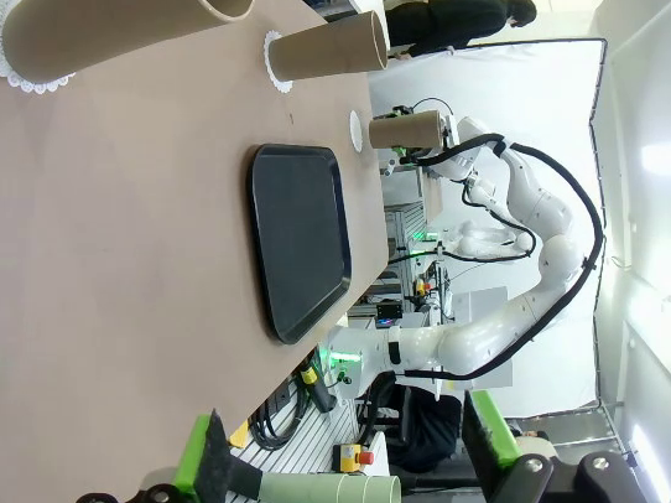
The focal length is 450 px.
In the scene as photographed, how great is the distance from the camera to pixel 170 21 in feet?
0.622

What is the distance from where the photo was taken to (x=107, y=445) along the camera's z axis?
28.5cm

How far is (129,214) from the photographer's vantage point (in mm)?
336

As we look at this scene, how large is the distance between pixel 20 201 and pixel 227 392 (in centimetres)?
29.0

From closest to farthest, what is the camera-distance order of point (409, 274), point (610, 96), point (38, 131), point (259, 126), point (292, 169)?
point (38, 131), point (259, 126), point (292, 169), point (409, 274), point (610, 96)

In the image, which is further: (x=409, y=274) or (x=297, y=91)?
(x=409, y=274)

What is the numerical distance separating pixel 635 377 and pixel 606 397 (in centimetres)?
54.8

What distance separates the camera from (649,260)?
2959 millimetres

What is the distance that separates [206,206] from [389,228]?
233.3 centimetres

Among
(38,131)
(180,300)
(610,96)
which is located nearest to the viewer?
(38,131)

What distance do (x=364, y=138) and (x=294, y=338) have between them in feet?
2.103

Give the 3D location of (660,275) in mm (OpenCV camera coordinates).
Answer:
(2447, 194, 2761)

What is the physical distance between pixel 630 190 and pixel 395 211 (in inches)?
87.24

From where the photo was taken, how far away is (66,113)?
27.2cm

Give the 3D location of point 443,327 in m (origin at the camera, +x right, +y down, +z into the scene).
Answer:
(0.270, 0.191, 1.091)

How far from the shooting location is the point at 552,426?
3.592 m

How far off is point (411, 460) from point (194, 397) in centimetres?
302.4

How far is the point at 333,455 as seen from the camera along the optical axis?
3.635ft

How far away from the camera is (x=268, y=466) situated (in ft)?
2.589

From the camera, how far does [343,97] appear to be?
91.6 centimetres

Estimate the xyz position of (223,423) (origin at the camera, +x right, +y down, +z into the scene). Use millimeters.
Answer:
(-117, 178, 435)

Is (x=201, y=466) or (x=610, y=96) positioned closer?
(x=201, y=466)

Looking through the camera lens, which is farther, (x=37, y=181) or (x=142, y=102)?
(x=142, y=102)
